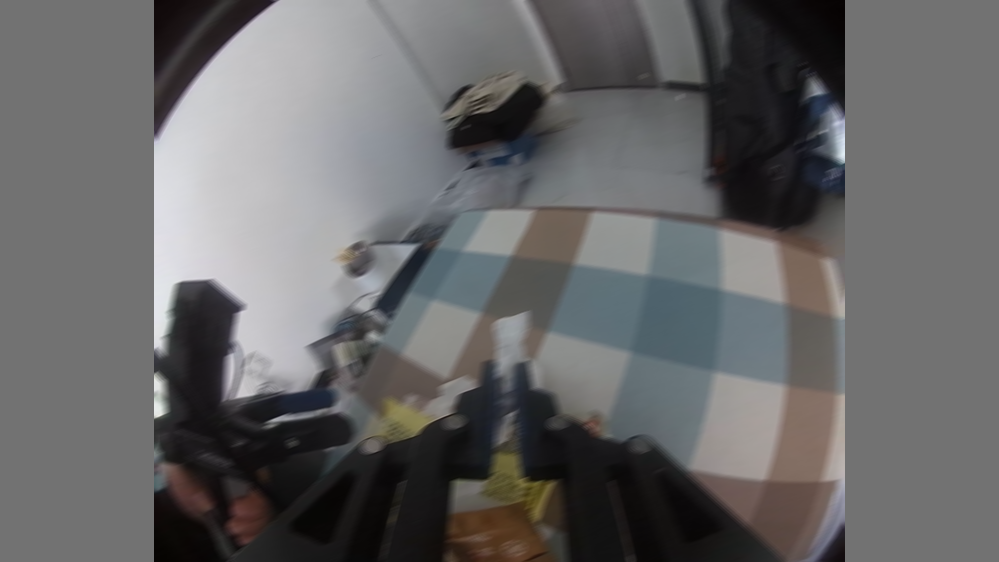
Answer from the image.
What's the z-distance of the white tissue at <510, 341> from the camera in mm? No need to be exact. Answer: 131 mm
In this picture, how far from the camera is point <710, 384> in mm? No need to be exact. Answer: 126 mm
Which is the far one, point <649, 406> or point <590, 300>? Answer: point <590, 300>
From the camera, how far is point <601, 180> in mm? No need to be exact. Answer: 935 mm
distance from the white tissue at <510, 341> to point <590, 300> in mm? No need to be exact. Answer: 92 mm
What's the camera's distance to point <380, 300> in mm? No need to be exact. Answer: 687 mm
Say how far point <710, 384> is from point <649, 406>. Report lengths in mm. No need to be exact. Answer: 45 mm
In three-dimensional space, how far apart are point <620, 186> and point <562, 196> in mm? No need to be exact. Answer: 233 mm
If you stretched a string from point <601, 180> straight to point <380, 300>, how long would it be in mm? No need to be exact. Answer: 905 mm
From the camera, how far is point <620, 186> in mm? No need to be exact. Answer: 880 mm
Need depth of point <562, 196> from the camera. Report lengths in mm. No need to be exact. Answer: 964 mm
